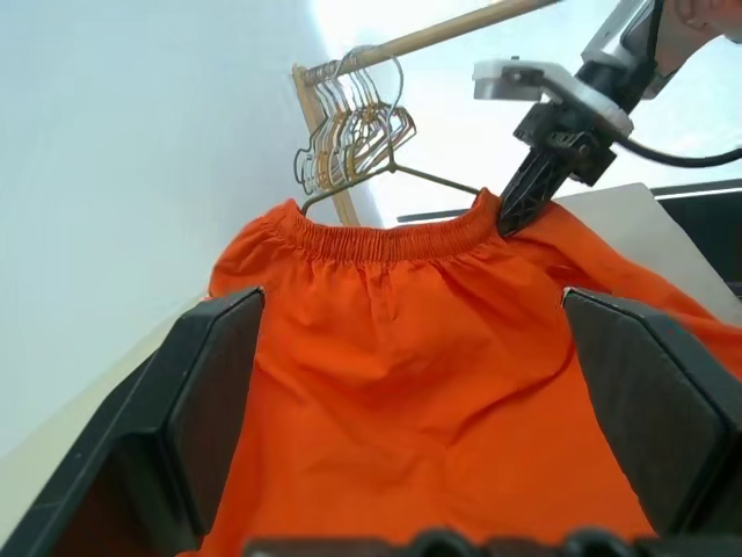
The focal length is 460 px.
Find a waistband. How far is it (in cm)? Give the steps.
Position in the image: (455, 237)
Opposite edges: (279, 233), (494, 222)
Apparent size = sqrt((494 - 279)^2 + (233 - 222)^2) = 215 px
True size: about 15.1 cm
Depth = focal length * true size / apparent size = 460 * 15.1 / 215 = 32.3 cm
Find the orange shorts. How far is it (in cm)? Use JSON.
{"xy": [419, 400], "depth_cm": 29.6}
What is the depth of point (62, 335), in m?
0.596
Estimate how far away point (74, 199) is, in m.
0.635
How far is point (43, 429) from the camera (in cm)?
56.0
